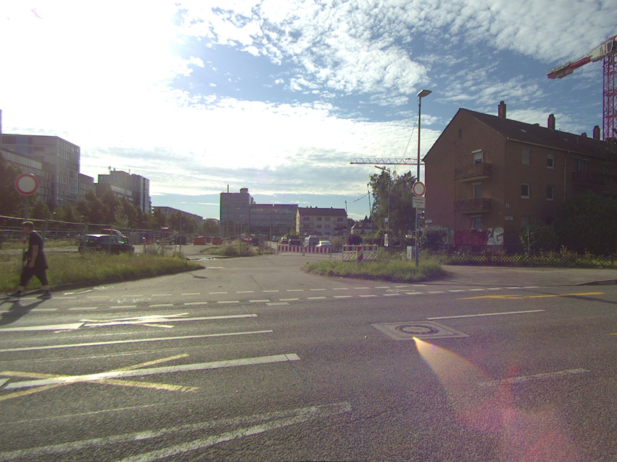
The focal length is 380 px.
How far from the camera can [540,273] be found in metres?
14.4

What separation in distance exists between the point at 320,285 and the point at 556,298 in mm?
6423

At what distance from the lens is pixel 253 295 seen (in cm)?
971

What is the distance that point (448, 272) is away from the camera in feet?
49.3

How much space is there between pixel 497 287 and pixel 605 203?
24.1 m

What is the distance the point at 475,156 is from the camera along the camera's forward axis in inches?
1302

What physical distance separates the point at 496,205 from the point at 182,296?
93.3ft

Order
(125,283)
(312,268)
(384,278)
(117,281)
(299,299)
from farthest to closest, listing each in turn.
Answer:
(312,268), (384,278), (117,281), (125,283), (299,299)

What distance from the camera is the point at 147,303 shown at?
8.53 metres

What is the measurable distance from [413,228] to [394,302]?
52246mm

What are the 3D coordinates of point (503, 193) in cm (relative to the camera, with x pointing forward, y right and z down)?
(3056, 1594, -297)

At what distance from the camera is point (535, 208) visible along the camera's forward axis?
1275 inches

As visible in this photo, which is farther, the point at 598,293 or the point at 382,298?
the point at 598,293

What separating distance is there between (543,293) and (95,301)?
1109 centimetres

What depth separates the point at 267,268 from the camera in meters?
19.4

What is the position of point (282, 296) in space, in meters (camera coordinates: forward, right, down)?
(9.69, -0.65, 1.60)

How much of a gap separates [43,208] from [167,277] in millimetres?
66948

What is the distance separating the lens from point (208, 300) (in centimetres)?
897

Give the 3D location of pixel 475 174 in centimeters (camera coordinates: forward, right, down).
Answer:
(3179, 1422, -465)

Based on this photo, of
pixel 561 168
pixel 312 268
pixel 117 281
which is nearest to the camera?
pixel 117 281

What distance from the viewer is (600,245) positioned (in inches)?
1083

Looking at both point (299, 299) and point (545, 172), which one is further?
point (545, 172)
